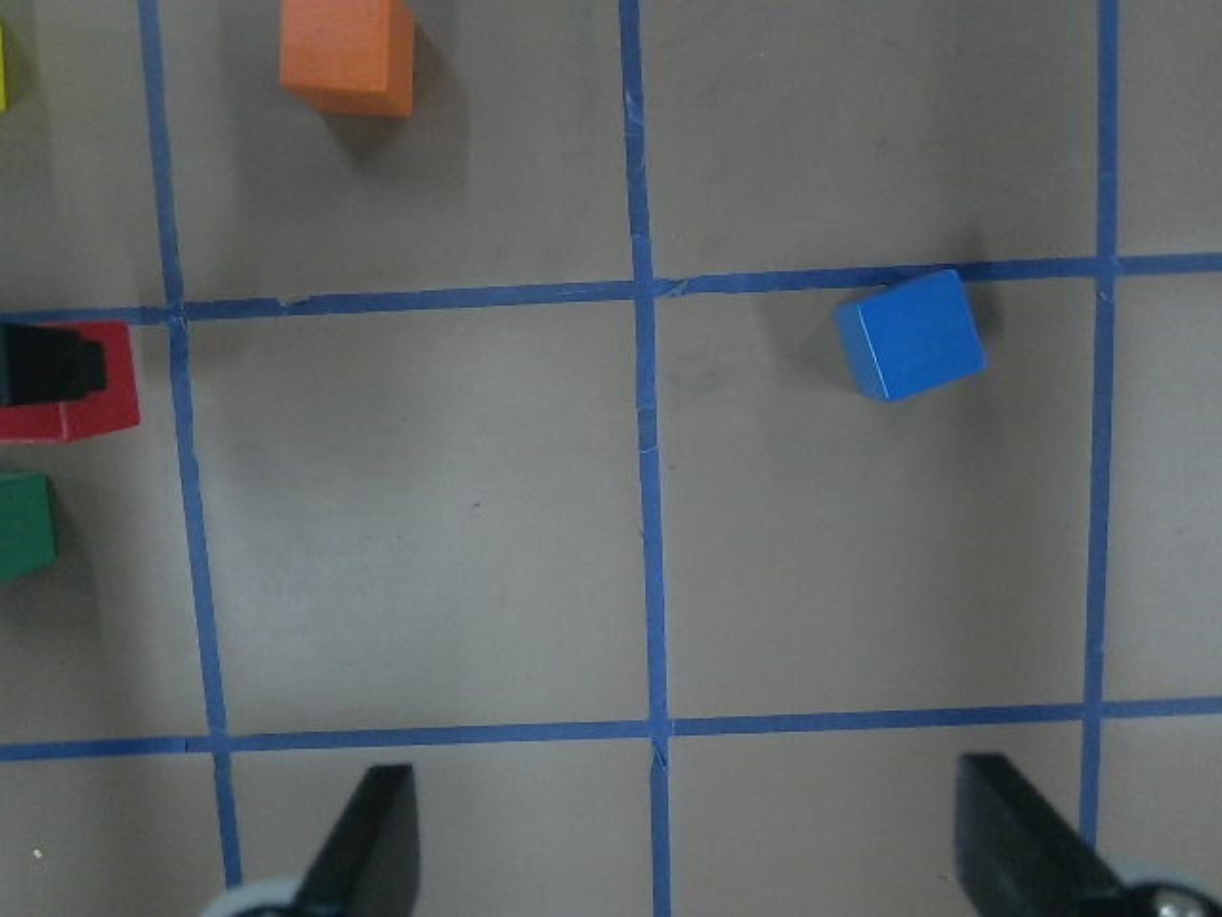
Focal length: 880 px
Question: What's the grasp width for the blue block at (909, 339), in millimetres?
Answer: 62 millimetres

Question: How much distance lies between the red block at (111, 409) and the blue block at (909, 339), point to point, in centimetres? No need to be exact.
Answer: 37 centimetres

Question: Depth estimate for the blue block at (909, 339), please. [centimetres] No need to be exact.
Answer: 41 centimetres

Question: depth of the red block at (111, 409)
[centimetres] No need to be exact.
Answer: 40 centimetres

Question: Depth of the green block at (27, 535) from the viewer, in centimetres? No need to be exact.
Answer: 46 centimetres

